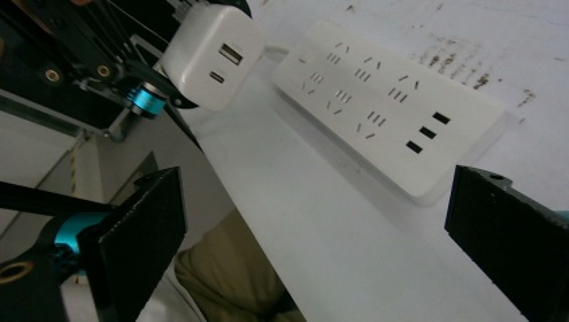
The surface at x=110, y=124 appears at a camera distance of 2.382 m.
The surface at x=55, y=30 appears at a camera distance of 0.132 m.
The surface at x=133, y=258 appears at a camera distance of 0.068 m.
